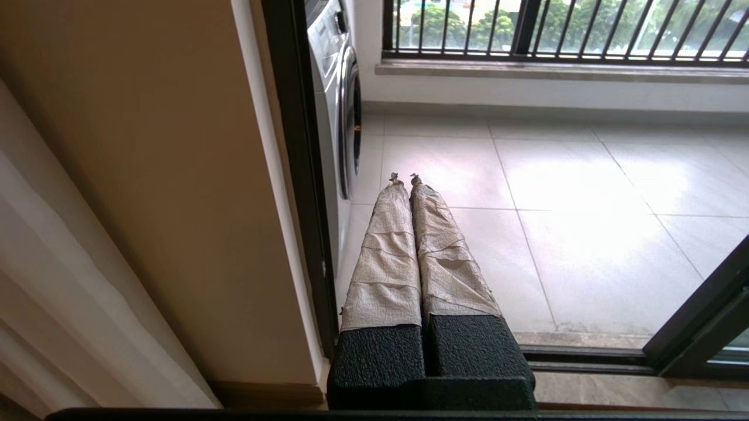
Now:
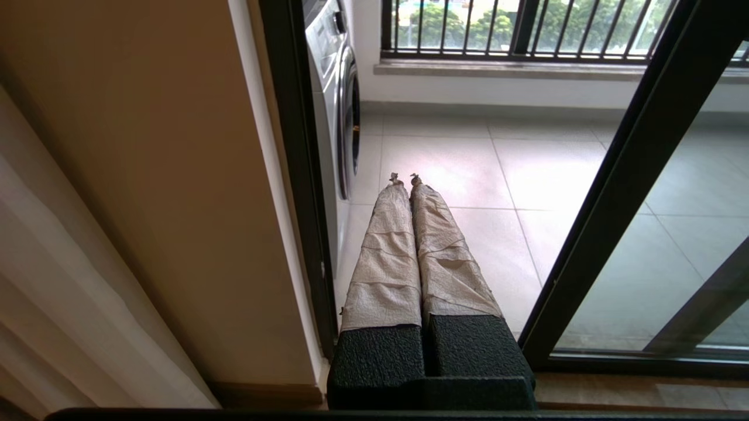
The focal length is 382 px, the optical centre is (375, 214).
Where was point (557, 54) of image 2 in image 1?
[558, 54]
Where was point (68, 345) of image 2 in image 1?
[70, 343]
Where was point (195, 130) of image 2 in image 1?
[197, 129]
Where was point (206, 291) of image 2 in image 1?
[207, 290]
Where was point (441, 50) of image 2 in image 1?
[442, 50]
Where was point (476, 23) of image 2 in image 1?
[477, 23]
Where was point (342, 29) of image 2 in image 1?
[343, 29]
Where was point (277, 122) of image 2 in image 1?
[278, 122]
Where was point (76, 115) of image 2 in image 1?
[79, 114]
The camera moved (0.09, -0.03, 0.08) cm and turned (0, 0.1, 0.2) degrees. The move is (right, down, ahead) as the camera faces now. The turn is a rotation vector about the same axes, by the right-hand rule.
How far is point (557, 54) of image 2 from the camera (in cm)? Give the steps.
Match in image 1: (558, 54)
Lens distortion: small
Corrected for the turn = (558, 54) rotated by (0, -0.1, -0.2) degrees = (557, 53)
Shift in y = 53 - 54 = -1 px, too small to triangulate
Estimated depth ≈ 227.9 cm
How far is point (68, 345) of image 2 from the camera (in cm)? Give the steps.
Match in image 1: (70, 343)
Lens distortion: small
Corrected for the turn = (70, 343) rotated by (0, -0.1, -0.2) degrees = (69, 344)
Shift in x = 69 - 68 = 1 px, too small to triangulate
Estimated depth ≈ 68.3 cm
